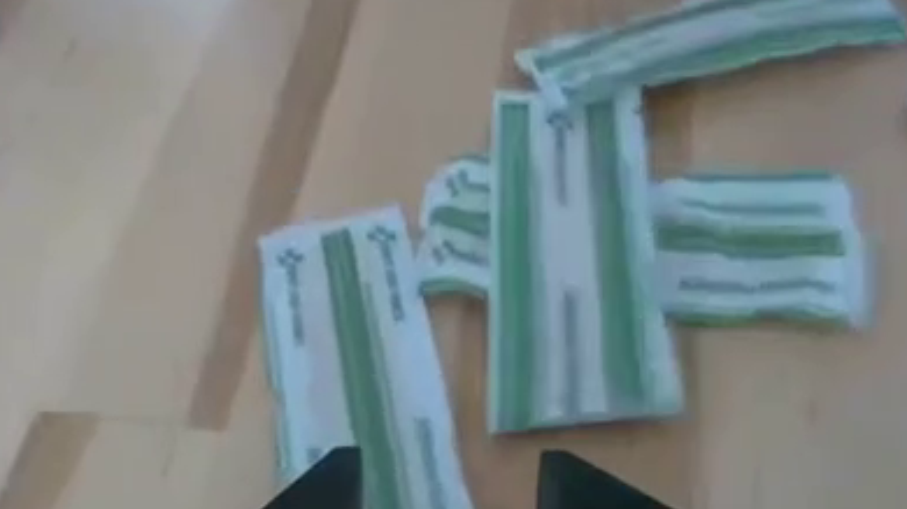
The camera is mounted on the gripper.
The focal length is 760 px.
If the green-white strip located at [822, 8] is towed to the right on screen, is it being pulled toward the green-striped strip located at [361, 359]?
no
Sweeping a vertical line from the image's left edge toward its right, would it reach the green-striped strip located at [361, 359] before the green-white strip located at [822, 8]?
yes
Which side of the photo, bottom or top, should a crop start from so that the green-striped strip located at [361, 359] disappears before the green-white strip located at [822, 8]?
bottom
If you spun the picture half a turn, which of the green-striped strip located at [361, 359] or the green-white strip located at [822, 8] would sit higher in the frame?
the green-striped strip
